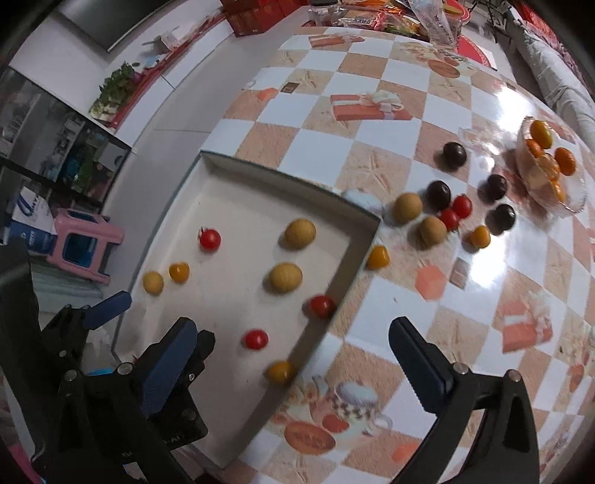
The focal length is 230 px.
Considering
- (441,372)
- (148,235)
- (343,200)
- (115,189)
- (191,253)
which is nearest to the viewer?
(441,372)

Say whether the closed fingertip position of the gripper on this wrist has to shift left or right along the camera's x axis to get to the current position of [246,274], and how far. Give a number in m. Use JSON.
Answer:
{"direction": "left", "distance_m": 0.045}

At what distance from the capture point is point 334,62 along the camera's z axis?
0.25 m

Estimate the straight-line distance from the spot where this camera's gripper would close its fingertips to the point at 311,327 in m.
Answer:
0.07

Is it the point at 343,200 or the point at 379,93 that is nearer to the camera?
the point at 343,200

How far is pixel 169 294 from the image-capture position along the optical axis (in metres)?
0.24

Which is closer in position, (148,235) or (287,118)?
(287,118)

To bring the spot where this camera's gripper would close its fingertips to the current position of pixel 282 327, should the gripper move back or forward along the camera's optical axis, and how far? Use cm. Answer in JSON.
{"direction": "forward", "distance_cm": 7.0}

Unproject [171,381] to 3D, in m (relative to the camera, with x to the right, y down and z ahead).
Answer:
(-0.050, 0.053, 0.076)

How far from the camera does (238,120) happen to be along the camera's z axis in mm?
272

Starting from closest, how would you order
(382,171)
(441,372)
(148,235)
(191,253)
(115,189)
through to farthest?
(441,372) < (382,171) < (191,253) < (148,235) < (115,189)

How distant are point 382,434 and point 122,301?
27.6cm

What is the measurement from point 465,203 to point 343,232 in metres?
0.12

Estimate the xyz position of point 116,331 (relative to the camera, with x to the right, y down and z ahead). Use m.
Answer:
(-0.231, 0.100, 0.223)

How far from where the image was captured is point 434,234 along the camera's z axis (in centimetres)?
16.4

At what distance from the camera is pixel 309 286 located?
0.20m

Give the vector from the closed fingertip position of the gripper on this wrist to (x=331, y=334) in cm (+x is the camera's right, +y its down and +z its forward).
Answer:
(3.3, 3.3, 6.2)

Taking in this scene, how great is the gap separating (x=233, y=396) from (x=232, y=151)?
0.28 m

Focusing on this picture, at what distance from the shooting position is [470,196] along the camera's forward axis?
0.17 m

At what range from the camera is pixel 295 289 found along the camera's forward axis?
19.0 centimetres

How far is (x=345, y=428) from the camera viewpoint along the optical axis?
167 mm

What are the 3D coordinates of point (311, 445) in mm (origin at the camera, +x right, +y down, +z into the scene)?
(19, 191, 170)

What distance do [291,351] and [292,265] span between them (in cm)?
7.8

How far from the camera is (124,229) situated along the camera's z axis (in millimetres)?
1129

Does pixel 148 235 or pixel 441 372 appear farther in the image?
pixel 148 235

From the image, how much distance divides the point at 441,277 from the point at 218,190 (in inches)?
9.92
